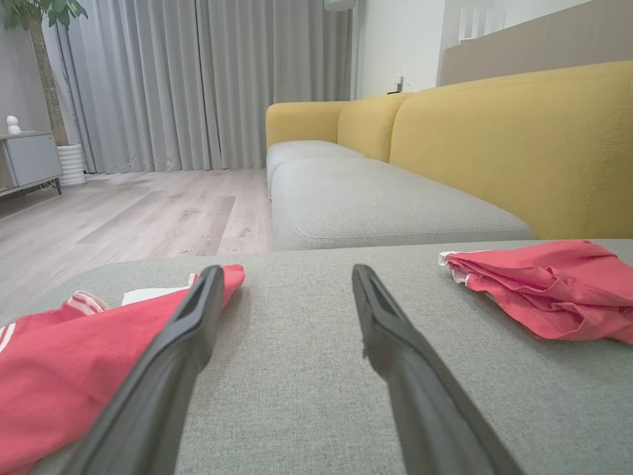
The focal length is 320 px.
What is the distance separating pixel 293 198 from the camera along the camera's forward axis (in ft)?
3.011

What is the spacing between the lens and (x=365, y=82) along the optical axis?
3023 millimetres

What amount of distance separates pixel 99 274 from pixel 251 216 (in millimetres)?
1518

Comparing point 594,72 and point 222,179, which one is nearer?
point 594,72

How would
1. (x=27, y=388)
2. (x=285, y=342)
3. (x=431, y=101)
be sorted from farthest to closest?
1. (x=431, y=101)
2. (x=285, y=342)
3. (x=27, y=388)

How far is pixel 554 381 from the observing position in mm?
245

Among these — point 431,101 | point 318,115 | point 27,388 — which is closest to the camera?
point 27,388

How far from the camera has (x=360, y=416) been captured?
0.700ft

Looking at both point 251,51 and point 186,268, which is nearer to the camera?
point 186,268

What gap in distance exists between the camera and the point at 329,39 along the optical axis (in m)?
3.385

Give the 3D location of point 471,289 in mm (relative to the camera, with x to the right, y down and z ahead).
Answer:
(168, 57, 361)

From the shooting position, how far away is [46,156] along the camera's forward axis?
223.4 centimetres

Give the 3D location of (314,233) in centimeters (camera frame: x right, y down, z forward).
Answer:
(-0.6, -0.9, 68.6)

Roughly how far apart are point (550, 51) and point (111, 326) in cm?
146.4

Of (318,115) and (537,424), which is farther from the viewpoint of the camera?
(318,115)

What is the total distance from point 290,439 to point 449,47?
6.724 feet

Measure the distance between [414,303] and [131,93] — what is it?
382.9 centimetres

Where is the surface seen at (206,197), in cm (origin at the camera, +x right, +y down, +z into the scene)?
(-82.1, -29.8, 234.6)

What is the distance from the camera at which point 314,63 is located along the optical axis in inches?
135.14

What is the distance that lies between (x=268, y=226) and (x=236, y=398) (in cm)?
155.5

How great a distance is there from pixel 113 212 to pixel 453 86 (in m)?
2.018

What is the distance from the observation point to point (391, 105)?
1708 mm

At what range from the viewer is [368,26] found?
2.912 metres
